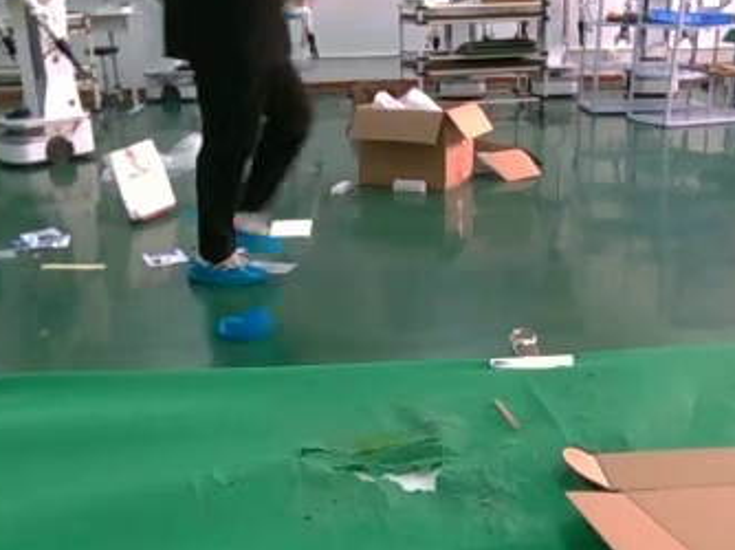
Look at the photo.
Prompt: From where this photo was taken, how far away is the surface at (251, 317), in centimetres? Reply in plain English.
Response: The camera is separated from the surface at (251, 317) by 271.5 centimetres.

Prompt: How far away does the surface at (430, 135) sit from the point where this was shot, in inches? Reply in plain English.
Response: Measured from the camera, the surface at (430, 135) is 159.7 inches away.

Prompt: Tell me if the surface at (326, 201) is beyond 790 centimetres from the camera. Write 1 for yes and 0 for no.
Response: 0

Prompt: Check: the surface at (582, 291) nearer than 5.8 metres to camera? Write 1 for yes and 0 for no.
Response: 1

